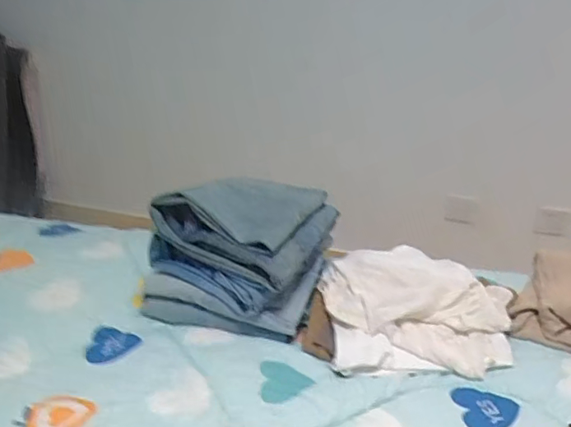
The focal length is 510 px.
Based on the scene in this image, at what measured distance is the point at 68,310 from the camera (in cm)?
89.0

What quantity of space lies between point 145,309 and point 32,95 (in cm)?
154.7

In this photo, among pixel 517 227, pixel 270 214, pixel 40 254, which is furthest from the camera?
pixel 517 227

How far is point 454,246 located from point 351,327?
92.4cm

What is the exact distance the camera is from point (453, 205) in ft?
5.007

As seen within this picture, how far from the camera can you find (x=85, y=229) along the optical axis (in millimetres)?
1135

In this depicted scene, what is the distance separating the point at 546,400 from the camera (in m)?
0.699

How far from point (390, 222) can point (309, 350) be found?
30.28 inches

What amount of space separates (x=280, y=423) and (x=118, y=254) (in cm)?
49.8

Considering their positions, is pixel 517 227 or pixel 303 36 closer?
pixel 303 36

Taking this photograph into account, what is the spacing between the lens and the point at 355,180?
1.338m

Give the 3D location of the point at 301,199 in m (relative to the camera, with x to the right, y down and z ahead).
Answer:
(0.030, -0.025, 0.943)

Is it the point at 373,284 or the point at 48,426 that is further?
the point at 373,284

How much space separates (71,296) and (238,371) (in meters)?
0.358

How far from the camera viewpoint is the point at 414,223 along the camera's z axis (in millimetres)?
1526

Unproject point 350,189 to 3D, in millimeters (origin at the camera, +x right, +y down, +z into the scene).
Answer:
(175, -66, 1374)

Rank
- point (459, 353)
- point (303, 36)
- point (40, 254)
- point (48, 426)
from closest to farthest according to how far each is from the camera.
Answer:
point (303, 36) → point (48, 426) → point (459, 353) → point (40, 254)

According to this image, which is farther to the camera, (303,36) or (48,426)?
(48,426)

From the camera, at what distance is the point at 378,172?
132.5cm

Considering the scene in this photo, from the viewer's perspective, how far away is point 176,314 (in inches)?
35.20

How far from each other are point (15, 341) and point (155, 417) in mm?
301

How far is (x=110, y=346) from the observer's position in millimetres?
825

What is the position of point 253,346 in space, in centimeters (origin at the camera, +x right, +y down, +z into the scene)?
(-5.2, 21.4, 81.3)
